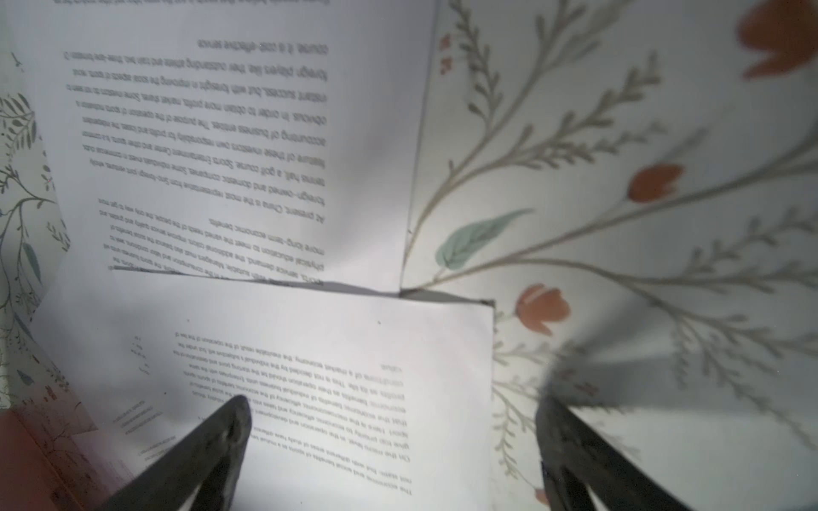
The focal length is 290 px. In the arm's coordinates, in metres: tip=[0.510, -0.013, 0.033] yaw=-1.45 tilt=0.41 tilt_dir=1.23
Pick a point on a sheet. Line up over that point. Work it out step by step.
Sheet: pixel (228, 121)
Spot straight below the gripper: (409, 371)
Gap right in the picture ≈ -0.071 m
Gap up in the picture ≈ 0.087 m
Picture right, in the arm's axes = (cos(yaw), sin(yaw)) = (cos(-1.45), sin(-1.45)) = (0.121, -0.993)
Picture up, in the arm's axes = (-sin(yaw), cos(yaw)) = (0.993, 0.121)
Move = gap right × picture right + gap up × picture up = -0.071 × (0.121, -0.993) + 0.087 × (0.993, 0.121) = (0.078, 0.081) m
Goal = tip + move = (0.510, -0.013) + (0.078, 0.081) = (0.588, 0.068) m
Length of the move = √(0.078² + 0.081²) = 0.112 m
Already lined up (within 0.02 m)? 0.112 ≥ 0.02, so no
